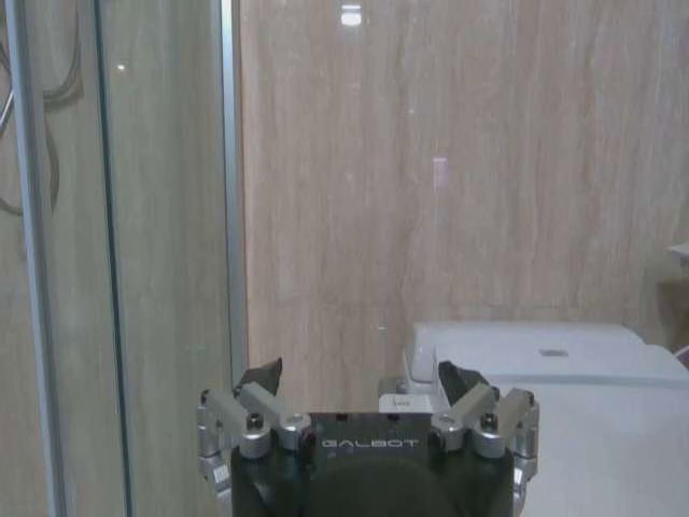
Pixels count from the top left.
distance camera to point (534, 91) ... 73.9 cm
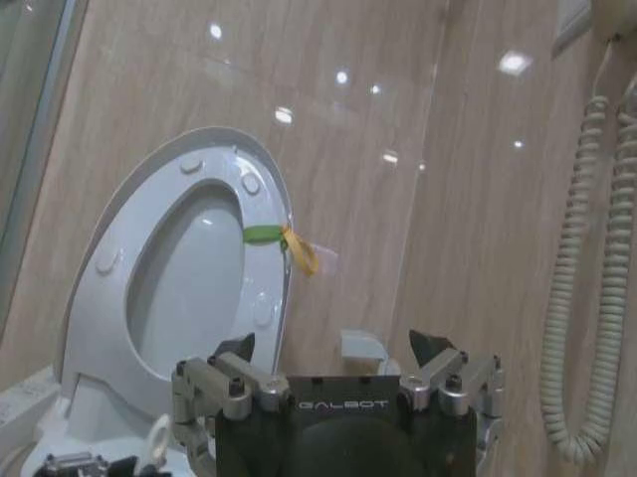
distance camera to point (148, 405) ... 51.6 cm
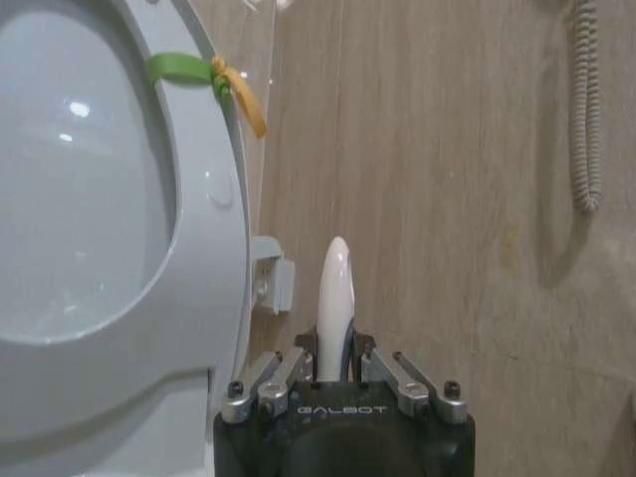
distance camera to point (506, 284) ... 45.2 cm
